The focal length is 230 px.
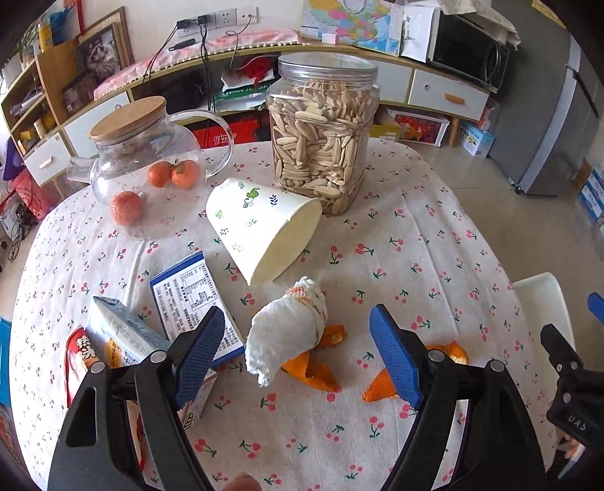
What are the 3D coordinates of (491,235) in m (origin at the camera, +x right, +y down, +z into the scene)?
(0.710, -0.054, 0.632)

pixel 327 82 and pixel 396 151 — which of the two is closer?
pixel 327 82

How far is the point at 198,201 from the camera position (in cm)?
25.3

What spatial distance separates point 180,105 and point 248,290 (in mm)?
824

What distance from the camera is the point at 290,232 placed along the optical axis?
0.568ft

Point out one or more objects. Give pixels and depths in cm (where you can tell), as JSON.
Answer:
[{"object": "small carton", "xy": [125, 340], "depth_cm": 11.9}, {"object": "blue-and-white leaflet", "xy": [188, 298], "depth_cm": 16.9}, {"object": "tipped paper cup", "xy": [261, 226], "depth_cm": 16.5}, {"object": "crumpled white tissue", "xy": [290, 328], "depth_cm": 12.2}, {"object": "seed jar", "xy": [323, 132], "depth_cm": 17.6}, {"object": "red wrapper", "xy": [81, 358]}]

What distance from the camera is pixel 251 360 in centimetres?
10.7

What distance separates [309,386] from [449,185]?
940 mm

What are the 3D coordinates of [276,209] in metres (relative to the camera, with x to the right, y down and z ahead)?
(-0.015, -0.030, 0.168)

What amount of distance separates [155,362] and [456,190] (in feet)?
3.33

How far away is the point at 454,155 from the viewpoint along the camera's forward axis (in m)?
0.91

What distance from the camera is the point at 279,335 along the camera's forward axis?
4.63 inches

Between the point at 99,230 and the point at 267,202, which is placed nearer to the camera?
the point at 267,202

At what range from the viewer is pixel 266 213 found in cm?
16.8

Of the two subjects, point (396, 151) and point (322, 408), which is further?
point (396, 151)

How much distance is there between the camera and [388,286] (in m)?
0.20

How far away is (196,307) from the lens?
165 millimetres

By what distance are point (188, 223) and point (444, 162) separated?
1.07m
